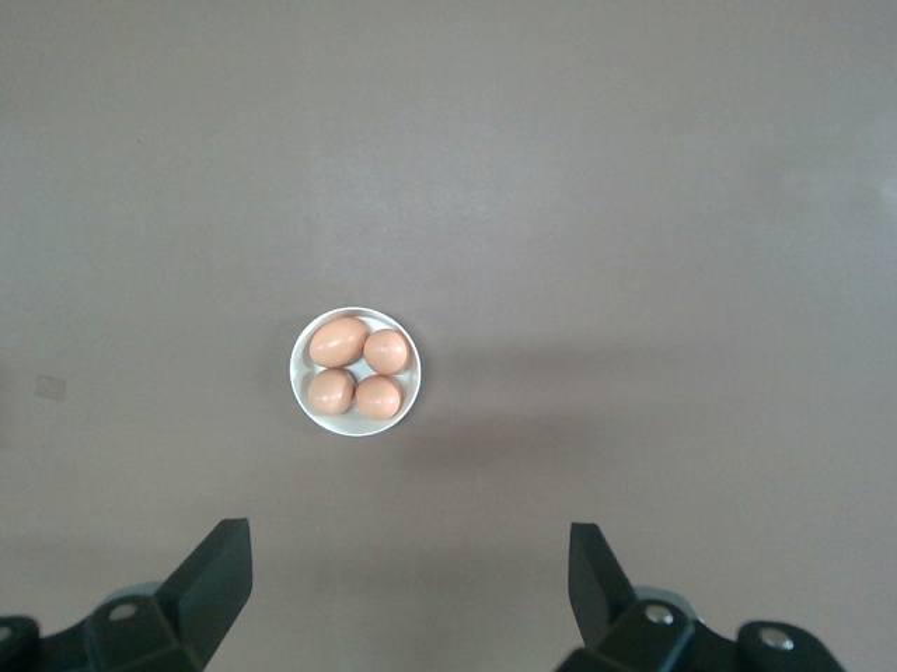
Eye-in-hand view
If both were equally far from the lens, would the bowl located at [353, 423] block less of the view behind it than the topmost egg located at [338, 343]? no
Which would leave less of the scene visible when the robot holds it up to its camera, the topmost egg located at [338, 343] or the bowl located at [353, 423]? the bowl
